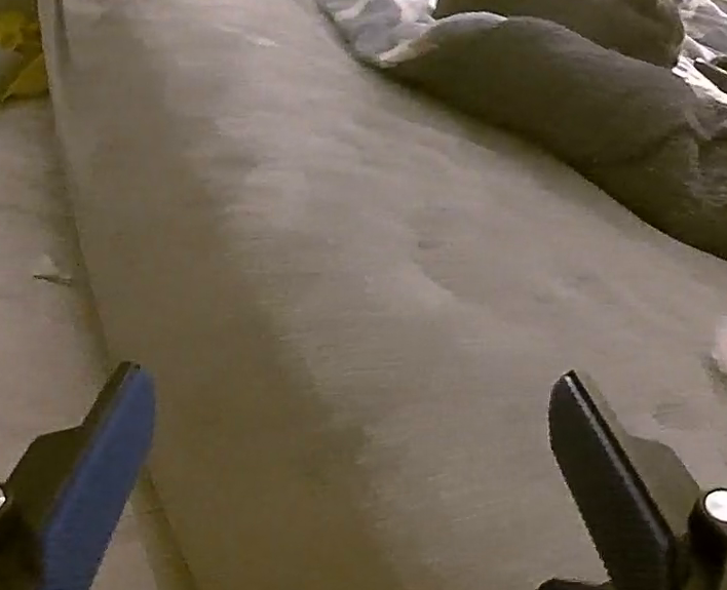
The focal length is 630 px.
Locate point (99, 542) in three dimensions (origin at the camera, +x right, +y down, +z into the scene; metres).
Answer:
(-0.040, 0.040, 0.087)

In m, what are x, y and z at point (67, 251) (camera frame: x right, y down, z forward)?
(-0.453, -0.056, 0.891)

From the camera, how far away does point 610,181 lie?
1.625 feet

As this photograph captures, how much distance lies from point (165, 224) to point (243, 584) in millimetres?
282

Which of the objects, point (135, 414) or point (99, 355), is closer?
point (135, 414)

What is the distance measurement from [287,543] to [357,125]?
318 millimetres

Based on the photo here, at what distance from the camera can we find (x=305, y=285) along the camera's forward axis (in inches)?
14.15

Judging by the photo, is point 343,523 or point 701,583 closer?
point 701,583

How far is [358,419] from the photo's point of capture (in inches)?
12.04

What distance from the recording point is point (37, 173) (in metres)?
1.006

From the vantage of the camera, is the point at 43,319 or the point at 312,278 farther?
the point at 43,319

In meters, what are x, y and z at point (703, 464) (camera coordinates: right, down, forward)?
(0.179, 0.095, 0.293)

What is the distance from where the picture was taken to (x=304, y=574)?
1.048 ft

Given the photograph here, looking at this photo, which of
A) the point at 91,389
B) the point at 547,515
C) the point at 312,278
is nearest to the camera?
the point at 547,515

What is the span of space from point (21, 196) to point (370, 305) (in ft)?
2.816

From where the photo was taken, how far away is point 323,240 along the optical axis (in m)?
0.381

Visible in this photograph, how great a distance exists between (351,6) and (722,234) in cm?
45.3

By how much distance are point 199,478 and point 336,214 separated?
0.725ft

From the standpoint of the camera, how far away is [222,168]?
0.439m

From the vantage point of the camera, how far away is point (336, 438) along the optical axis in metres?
0.307

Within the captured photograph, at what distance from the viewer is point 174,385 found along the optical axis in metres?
0.477

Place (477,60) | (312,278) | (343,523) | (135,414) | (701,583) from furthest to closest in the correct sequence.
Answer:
(477,60), (312,278), (343,523), (135,414), (701,583)

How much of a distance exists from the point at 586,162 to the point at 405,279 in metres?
0.239
